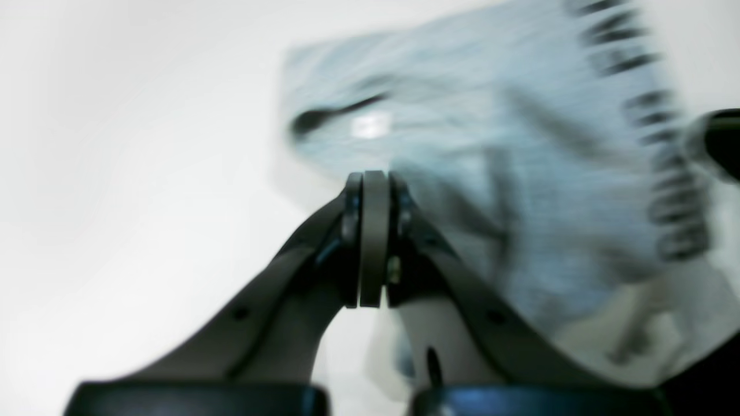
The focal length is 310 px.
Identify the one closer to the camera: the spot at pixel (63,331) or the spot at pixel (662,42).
Looks like the spot at pixel (63,331).
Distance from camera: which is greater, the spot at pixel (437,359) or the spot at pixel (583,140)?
The spot at pixel (583,140), by depth.
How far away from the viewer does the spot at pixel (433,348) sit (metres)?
Close to 0.077 m.
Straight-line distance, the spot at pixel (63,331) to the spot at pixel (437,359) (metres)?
0.180 m or so.
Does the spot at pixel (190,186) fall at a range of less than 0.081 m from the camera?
No.
